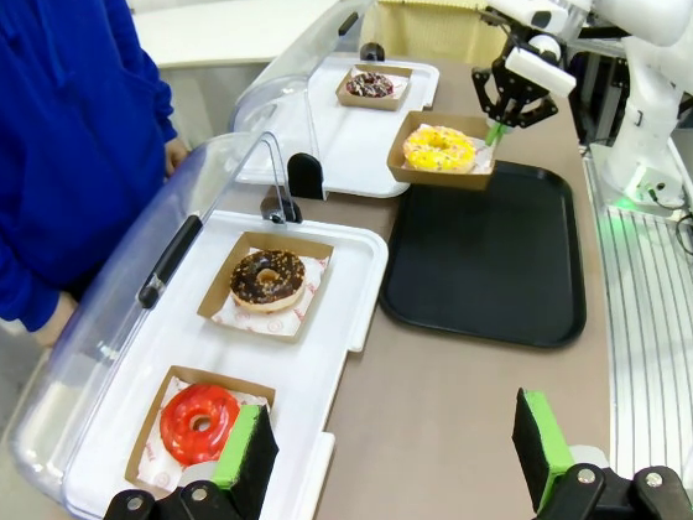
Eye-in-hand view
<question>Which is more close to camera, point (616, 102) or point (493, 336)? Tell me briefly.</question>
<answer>Should be point (493, 336).</answer>
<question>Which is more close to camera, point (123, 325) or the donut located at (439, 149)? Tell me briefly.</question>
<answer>Should be point (123, 325).</answer>
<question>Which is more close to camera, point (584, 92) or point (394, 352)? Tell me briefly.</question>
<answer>Should be point (394, 352).</answer>
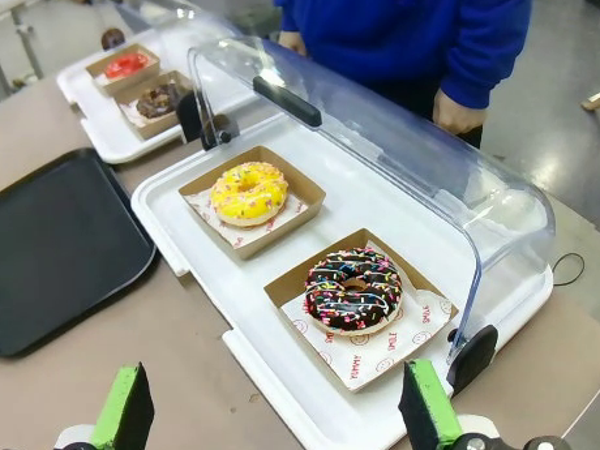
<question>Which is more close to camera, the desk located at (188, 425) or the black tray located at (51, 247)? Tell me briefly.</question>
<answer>Should be the desk.</answer>
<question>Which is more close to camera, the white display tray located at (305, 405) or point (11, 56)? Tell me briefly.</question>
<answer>Should be the white display tray located at (305, 405).</answer>
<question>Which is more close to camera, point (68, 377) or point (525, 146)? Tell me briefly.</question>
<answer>Should be point (68, 377).</answer>
